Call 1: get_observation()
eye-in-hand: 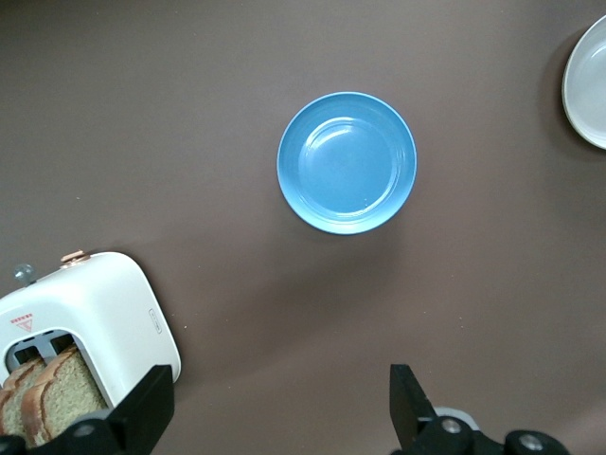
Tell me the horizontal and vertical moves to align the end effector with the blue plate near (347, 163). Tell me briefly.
69 mm right and 128 mm up, then it's aligned.
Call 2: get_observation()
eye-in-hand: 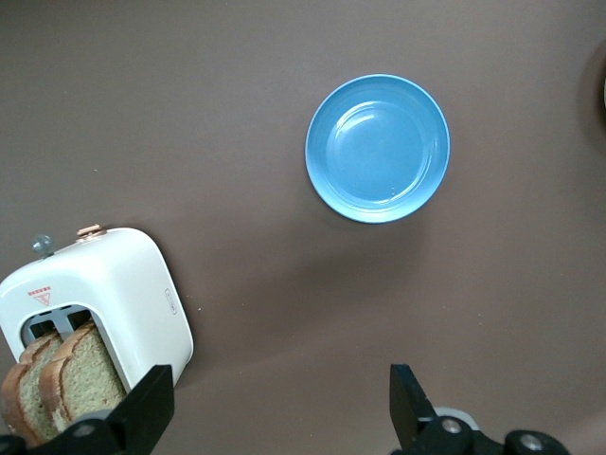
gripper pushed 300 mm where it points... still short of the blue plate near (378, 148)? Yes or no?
Yes.
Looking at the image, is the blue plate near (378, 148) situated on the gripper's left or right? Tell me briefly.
Right!
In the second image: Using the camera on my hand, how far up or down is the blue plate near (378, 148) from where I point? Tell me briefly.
148 mm up in the wrist view.
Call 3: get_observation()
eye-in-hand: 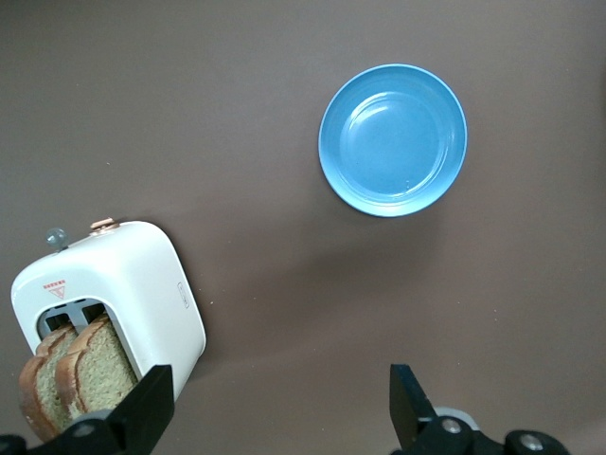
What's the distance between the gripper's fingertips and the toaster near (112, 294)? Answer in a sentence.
I estimate 291 mm.
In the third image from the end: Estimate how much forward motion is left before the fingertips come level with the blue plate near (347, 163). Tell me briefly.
Estimated 384 mm.
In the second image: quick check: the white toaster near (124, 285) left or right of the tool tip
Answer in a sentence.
For the white toaster near (124, 285), it's left.
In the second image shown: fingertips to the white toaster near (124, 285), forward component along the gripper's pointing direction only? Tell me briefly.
245 mm in the pointing direction.
